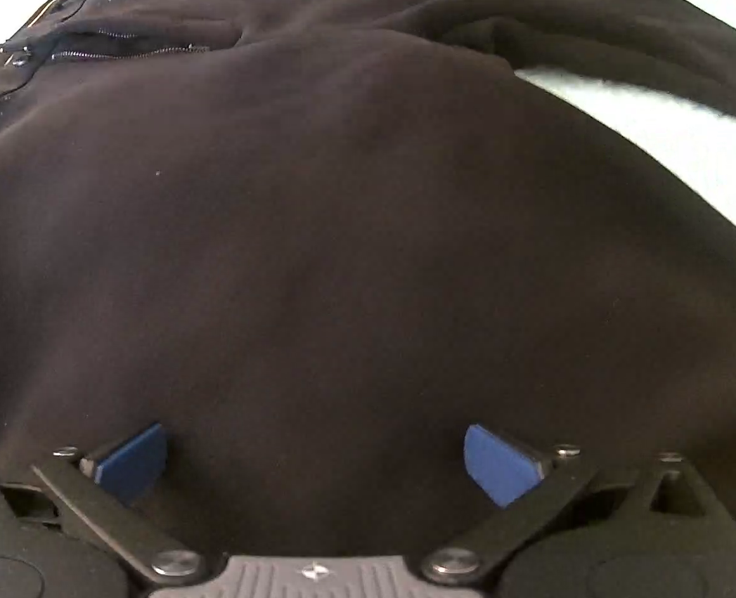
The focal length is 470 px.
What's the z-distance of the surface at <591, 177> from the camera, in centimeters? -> 17.5 cm.
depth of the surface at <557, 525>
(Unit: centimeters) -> 7.4 cm.
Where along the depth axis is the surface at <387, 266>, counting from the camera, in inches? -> 6.1 in.
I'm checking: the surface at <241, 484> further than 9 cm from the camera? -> Yes.
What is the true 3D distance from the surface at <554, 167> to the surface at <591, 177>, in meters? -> 0.017 m.
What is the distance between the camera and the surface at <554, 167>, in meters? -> 0.175 m.
